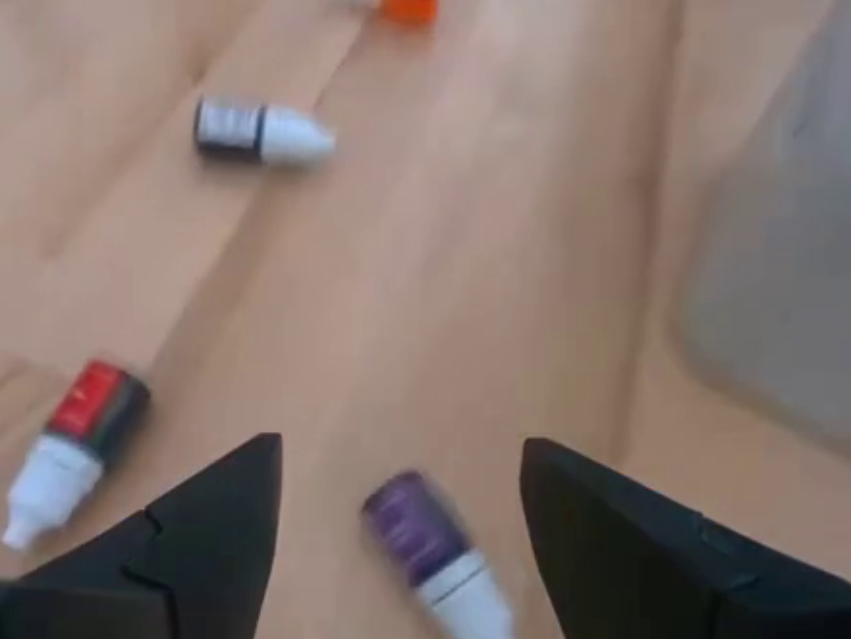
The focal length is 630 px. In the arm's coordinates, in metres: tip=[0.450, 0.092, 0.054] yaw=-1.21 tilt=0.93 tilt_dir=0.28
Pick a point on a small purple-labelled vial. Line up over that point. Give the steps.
Small purple-labelled vial: at (413, 524)
Spot straight below the gripper: (378, 537)
Gap right in the image ≈ 0.008 m
Gap up in the image ≈ 0.002 m
Image right, in the arm's axes = (cos(yaw), sin(yaw)) = (cos(-1.21), sin(-1.21)) = (0.353, -0.936)
Image up, in the arm's axes = (-sin(yaw), cos(yaw)) = (0.936, 0.353)
Move = gap right × image right + gap up × image up = 0.008 × (0.353, -0.936) + 0.002 × (0.936, 0.353) = (0.005, -0.007) m
New position = tip + move = (0.450, 0.092) + (0.005, -0.007) = (0.455, 0.085) m
Distance to move = √(0.005² + (-0.007)²) = 0.009 m
Lined up before moving (within 0.02 m)? 0.009 < 0.02, so yes
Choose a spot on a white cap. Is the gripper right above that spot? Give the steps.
White cap: at (298, 143)
Spot straight below the gripper: (378, 537)
Gap right in the image ≈ -0.026 m
Gap up in the image ≈ 0.136 m
Image right, in the arm's axes = (cos(yaw), sin(yaw)) = (cos(-1.21), sin(-1.21)) = (0.353, -0.936)
Image up, in the arm's axes = (-sin(yaw), cos(yaw)) = (0.936, 0.353)
Move = gap right × image right + gap up × image up = -0.026 × (0.353, -0.936) + 0.136 × (0.936, 0.353) = (0.118, 0.072) m
New position = tip + move = (0.450, 0.092) + (0.118, 0.072) = (0.568, 0.164) m
Distance to move = √(0.118² + 0.072²) = 0.138 m
Lined up (within 0.02 m)? 0.138 ≥ 0.02, so no
